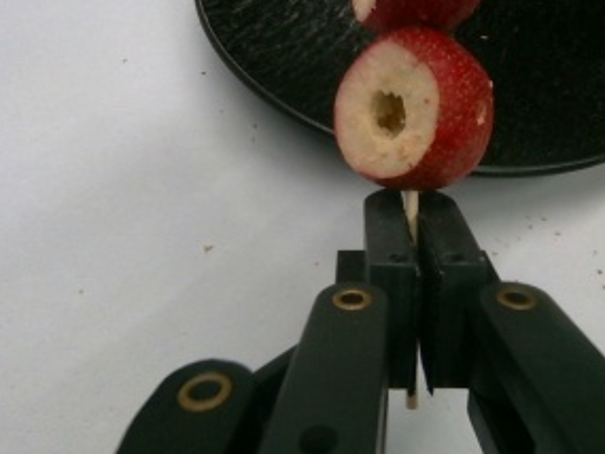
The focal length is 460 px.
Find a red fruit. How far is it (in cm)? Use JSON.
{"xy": [415, 100], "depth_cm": 8.0}
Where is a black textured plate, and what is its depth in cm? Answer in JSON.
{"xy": [582, 32], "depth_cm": 19.4}
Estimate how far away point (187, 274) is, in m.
0.14
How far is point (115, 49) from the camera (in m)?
0.18
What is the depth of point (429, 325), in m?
0.08
